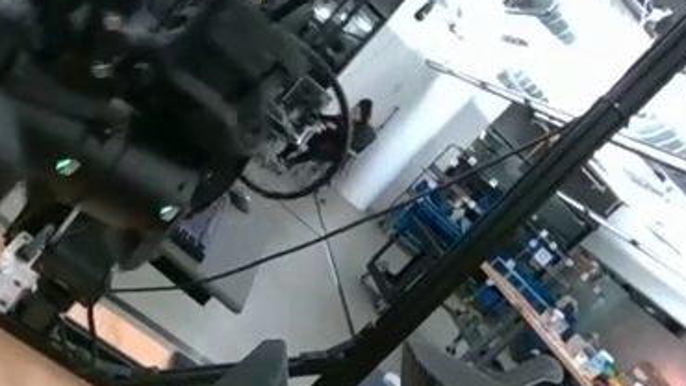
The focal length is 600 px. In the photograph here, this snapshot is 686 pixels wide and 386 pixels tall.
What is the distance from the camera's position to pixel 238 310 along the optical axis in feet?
3.653

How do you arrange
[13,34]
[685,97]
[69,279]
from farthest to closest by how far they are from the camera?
[685,97] > [69,279] > [13,34]

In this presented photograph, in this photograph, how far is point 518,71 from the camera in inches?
220.78

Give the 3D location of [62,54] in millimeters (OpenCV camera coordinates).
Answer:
(-112, -55, 236)

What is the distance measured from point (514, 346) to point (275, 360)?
5.081m

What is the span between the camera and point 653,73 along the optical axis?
0.725m

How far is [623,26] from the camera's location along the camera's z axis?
14.650ft

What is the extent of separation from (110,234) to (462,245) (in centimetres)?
52.0

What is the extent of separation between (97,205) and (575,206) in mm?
6021

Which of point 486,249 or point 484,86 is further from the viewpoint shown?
point 484,86

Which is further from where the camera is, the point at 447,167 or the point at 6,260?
the point at 447,167

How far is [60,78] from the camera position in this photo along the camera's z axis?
0.785 feet

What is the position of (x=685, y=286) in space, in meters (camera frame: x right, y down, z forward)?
(2.961, 0.831, 5.436)

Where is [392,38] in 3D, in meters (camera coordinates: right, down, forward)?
(0.420, -1.369, 5.611)

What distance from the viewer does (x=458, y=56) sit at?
18.728 ft

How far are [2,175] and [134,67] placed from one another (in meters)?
0.087

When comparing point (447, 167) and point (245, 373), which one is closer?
point (245, 373)

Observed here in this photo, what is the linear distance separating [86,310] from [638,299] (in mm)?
5612

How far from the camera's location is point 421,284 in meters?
0.764

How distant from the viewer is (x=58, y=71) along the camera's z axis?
23.8 cm

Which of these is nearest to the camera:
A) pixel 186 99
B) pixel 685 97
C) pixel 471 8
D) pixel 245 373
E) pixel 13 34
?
pixel 245 373

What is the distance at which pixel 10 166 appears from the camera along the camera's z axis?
0.194m

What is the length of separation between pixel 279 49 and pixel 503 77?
5620 mm
